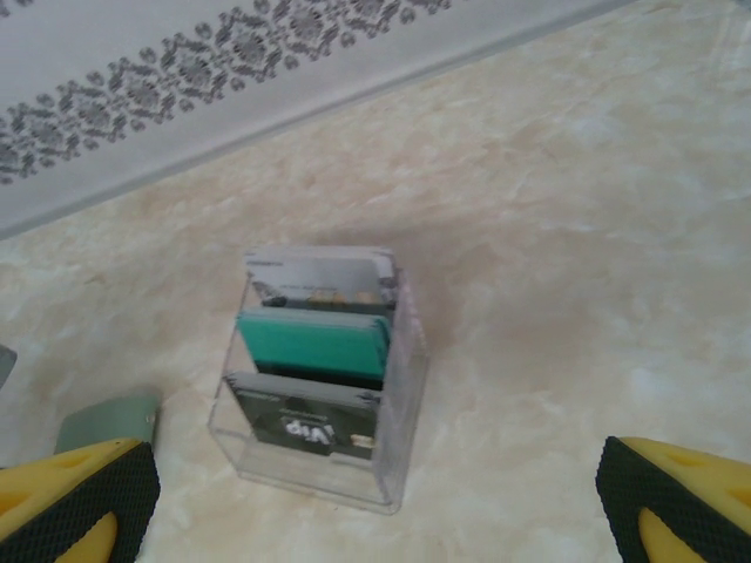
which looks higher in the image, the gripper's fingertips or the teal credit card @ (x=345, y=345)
the teal credit card @ (x=345, y=345)
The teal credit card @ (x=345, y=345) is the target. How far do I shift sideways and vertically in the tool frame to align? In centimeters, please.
left: 1.6 cm / down: 6.0 cm
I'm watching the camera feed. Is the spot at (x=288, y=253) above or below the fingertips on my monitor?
above
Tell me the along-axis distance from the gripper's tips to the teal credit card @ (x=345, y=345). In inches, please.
approx. 5.3 in
